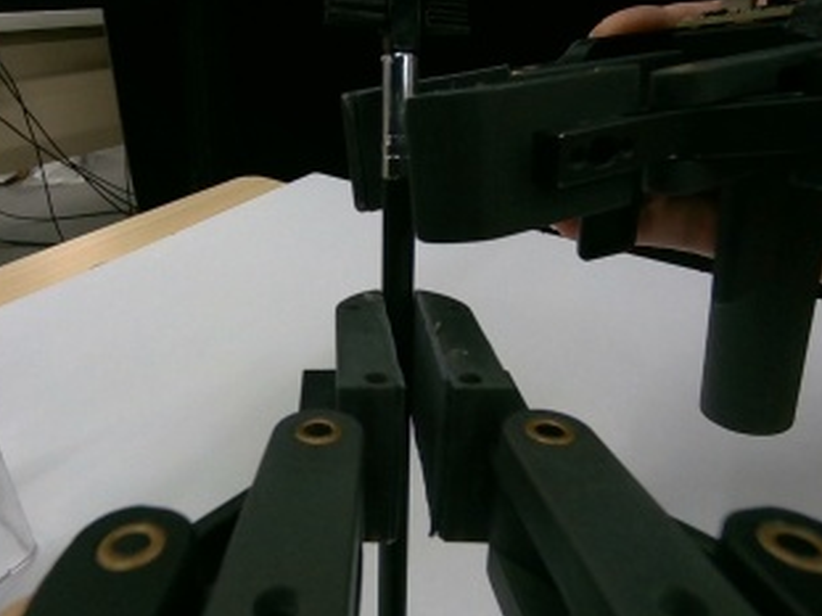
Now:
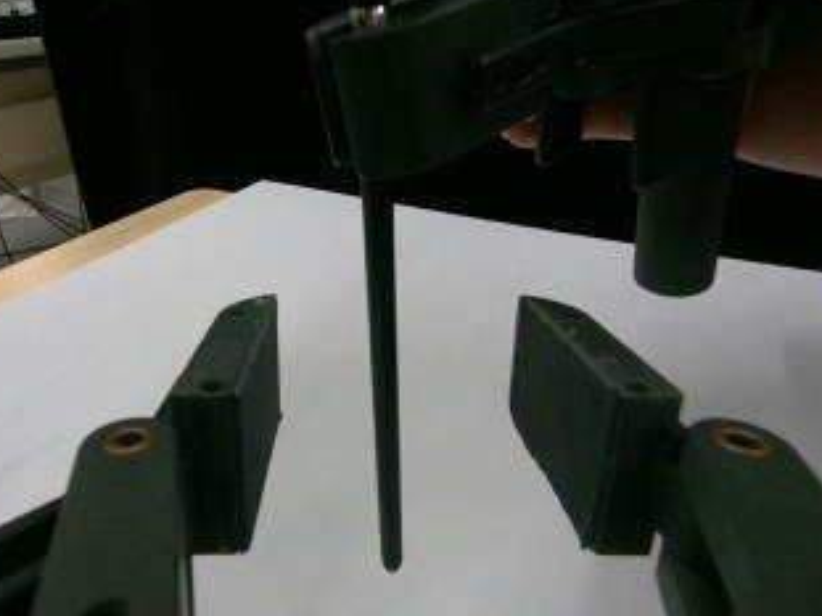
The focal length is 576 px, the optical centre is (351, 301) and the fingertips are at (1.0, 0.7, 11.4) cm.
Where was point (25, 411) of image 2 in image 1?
[77, 397]
